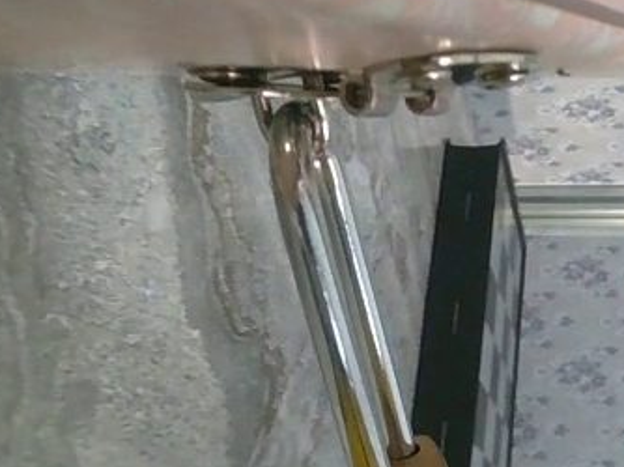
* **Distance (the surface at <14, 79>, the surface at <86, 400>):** 74 mm
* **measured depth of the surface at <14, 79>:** 161 mm
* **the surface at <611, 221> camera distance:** 760 mm
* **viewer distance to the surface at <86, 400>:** 179 mm
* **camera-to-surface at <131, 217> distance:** 196 mm
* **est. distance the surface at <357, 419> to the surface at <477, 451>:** 398 mm
